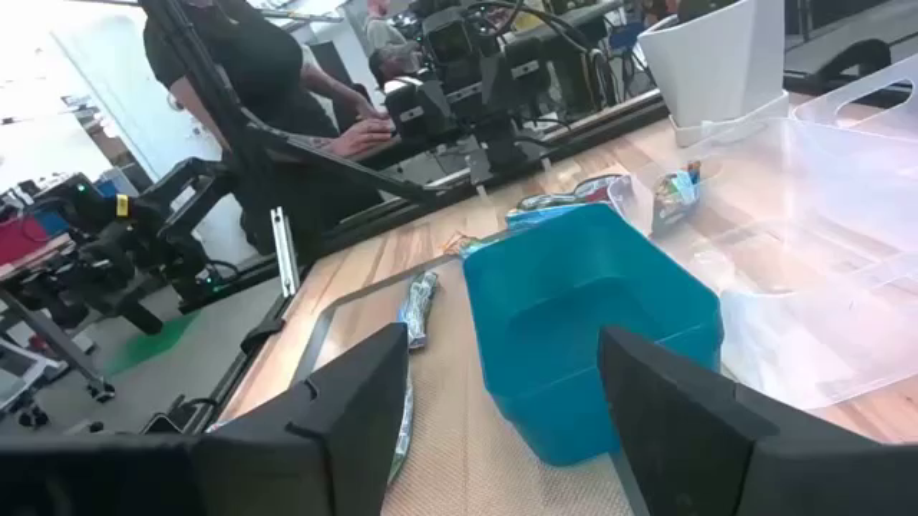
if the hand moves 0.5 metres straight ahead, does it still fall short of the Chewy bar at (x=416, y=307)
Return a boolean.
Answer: False
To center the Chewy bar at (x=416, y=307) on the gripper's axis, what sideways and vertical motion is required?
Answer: Left by 5.4 centimetres, down by 15.5 centimetres.
